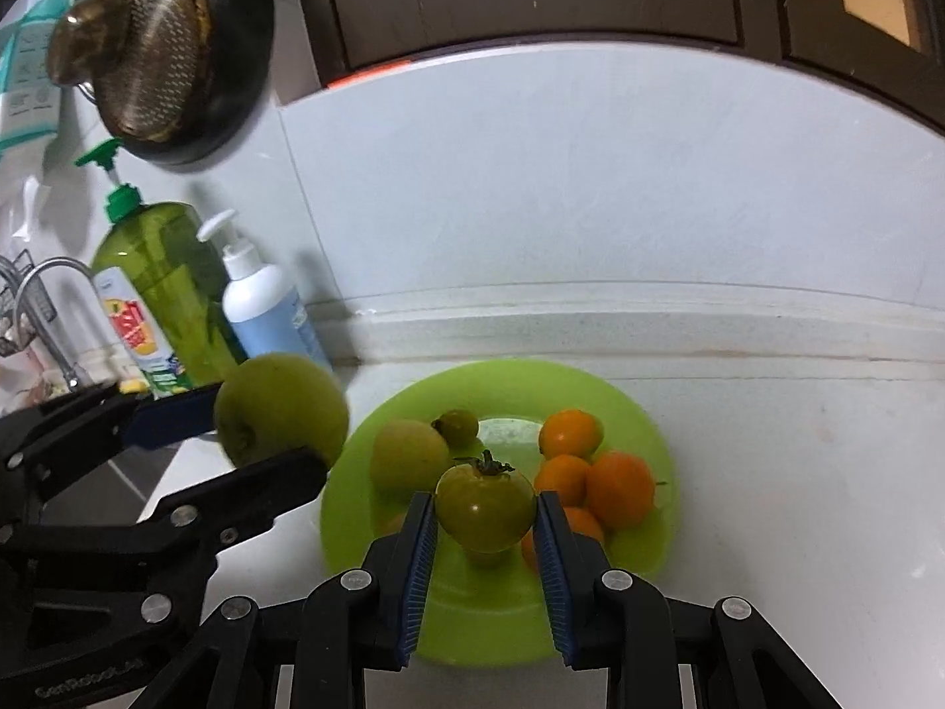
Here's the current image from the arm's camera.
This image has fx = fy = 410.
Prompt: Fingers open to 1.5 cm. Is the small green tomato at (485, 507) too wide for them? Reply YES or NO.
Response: YES

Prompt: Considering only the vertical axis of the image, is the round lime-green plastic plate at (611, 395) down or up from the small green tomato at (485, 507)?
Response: up

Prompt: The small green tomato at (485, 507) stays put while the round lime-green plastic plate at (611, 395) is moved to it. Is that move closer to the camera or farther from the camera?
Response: closer

